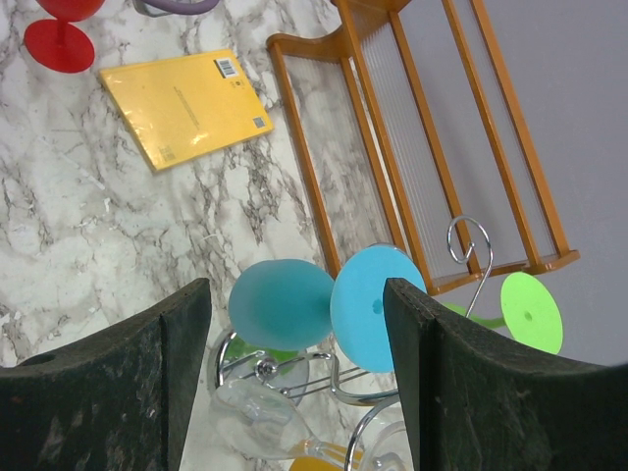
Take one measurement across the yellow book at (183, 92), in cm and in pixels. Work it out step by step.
Physical size ≈ 14.9 cm
Endpoints: (171, 59), (205, 153)
Apparent size = √((205 - 171)² + (153 - 59)²) = 100 px
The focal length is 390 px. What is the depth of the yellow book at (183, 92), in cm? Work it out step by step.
Depth = focal length × physical size / apparent size = 390 × 14.9 / 100 = 58.1 cm
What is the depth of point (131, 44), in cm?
54.4
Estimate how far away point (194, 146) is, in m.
0.547
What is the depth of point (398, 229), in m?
0.746
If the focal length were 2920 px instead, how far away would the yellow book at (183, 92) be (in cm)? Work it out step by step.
Depth = focal length × physical size / apparent size = 2920 × 14.9 / 100 = 435.1 cm
